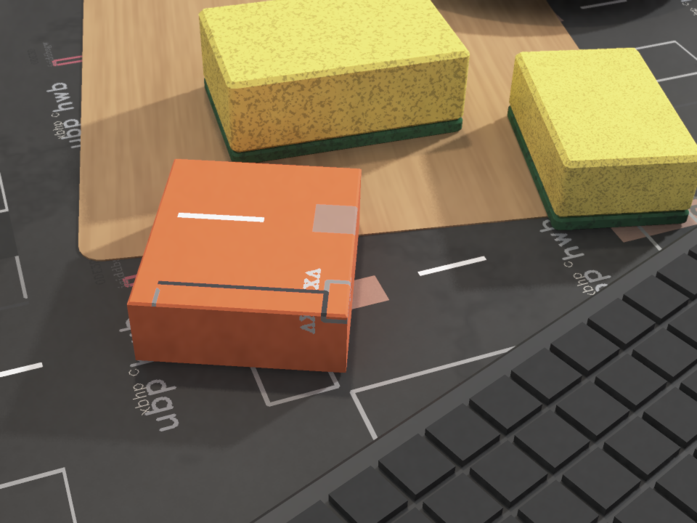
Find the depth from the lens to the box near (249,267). 35.7 cm
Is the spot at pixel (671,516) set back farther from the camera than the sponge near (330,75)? no
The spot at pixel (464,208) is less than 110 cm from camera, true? yes
